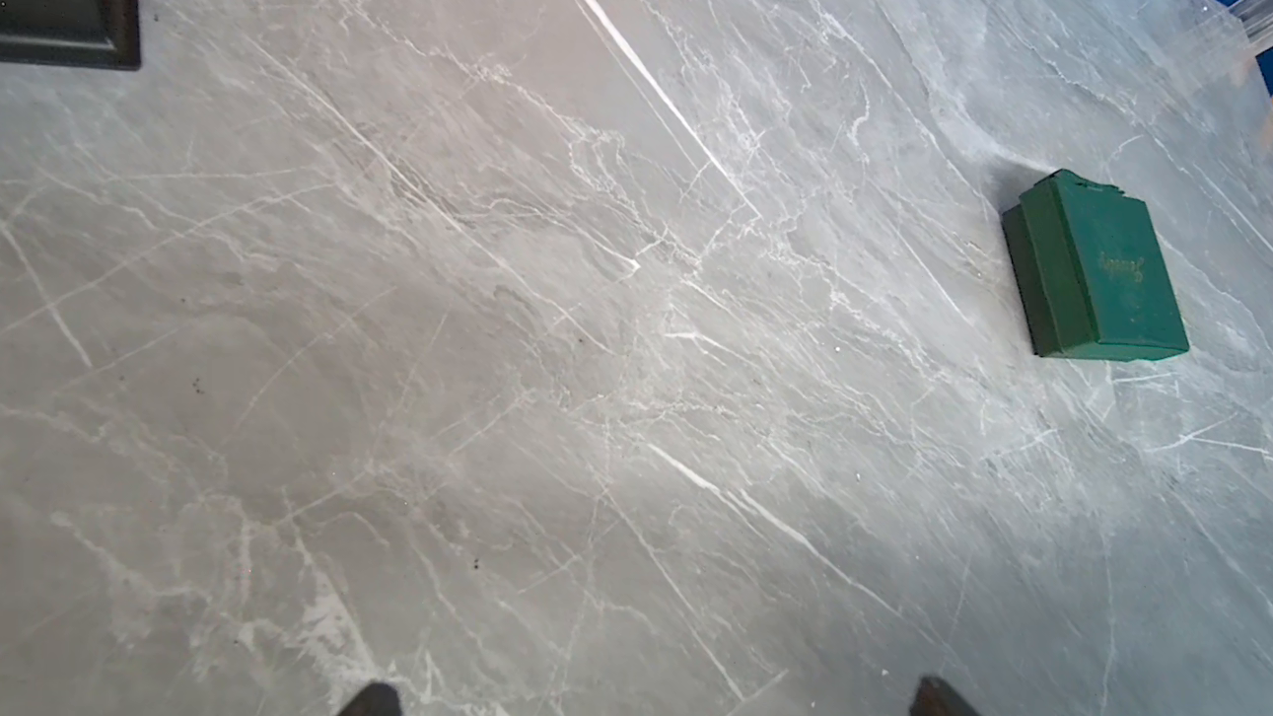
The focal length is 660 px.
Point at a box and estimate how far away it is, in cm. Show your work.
Position in the image: (1078, 230)
Endpoints: (1063, 170), (1114, 359)
Size in pixels = sqrt((1114 - 1063)**2 + (359 - 170)**2) = 196 px
Real size ~ 9.7 cm
Distance = focal length * real size / size in pixels = 660 * 9.7 / 196 = 32.7 cm
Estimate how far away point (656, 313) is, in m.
0.258
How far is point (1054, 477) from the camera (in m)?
0.335
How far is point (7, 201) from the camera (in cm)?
17.8
